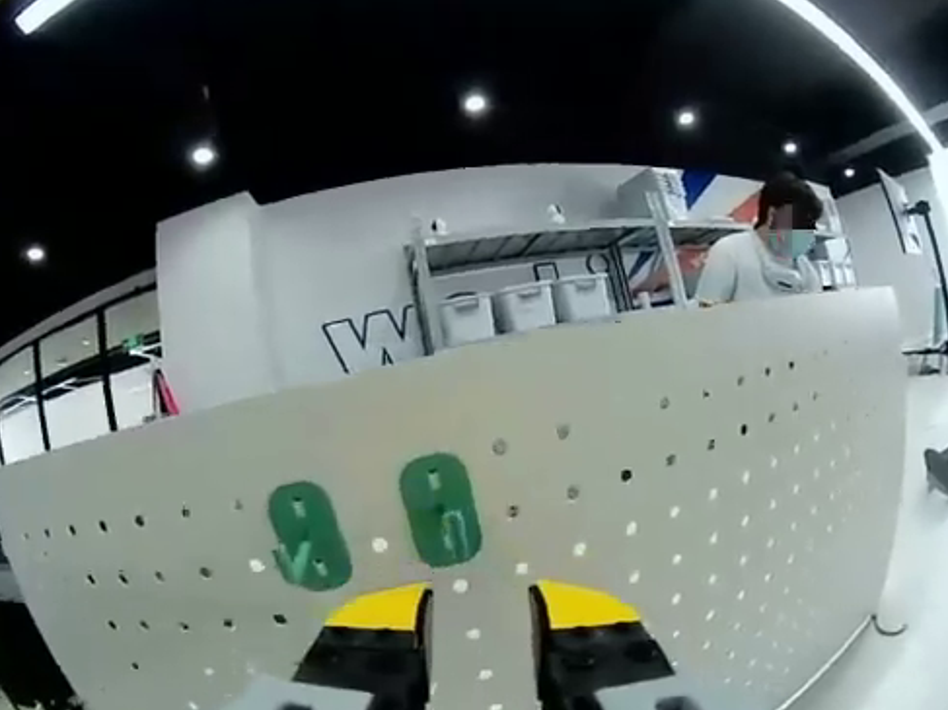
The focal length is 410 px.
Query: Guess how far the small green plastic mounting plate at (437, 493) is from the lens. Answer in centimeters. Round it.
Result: 15 cm or so.
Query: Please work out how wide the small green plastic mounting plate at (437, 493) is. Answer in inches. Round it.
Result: It measures about 1 in.
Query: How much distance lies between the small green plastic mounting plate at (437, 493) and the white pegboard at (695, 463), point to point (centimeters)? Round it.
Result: The distance is about 12 cm.
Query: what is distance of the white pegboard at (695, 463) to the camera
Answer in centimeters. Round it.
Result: The white pegboard at (695, 463) sits about 17 cm away.
